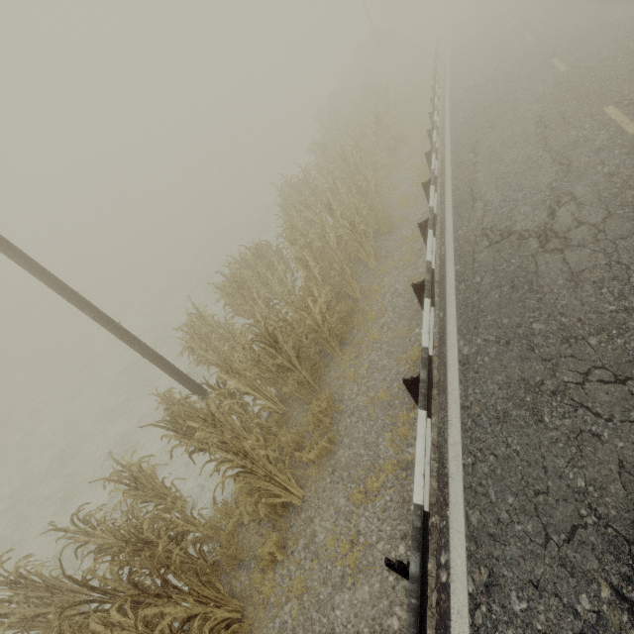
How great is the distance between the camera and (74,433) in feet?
39.0

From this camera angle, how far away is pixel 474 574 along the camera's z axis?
10.6 ft

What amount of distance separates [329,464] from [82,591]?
556 cm

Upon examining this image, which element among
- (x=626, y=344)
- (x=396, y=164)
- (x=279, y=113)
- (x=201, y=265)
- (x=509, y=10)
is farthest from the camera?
(x=279, y=113)

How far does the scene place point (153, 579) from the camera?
15.9 ft

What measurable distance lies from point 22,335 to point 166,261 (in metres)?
28.9

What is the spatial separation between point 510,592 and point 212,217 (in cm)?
2951

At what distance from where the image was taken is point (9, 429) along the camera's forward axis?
1661cm

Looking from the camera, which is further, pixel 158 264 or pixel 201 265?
pixel 158 264

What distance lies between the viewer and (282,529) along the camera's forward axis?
15.5ft

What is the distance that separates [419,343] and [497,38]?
70.1 ft

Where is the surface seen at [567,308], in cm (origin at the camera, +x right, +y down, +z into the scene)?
(362, -12, 459)

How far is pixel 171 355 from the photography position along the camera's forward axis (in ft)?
39.4

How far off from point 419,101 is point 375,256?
14.1m

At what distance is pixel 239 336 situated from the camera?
24.6ft

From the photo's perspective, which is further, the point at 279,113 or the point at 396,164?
the point at 279,113

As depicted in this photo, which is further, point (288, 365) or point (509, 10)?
point (509, 10)

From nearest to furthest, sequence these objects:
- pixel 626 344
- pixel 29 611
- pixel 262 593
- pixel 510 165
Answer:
pixel 626 344
pixel 262 593
pixel 29 611
pixel 510 165

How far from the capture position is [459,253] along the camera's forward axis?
22.2 ft

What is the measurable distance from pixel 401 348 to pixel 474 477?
2583 mm

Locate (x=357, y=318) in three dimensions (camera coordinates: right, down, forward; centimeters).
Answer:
(92, 3, 727)
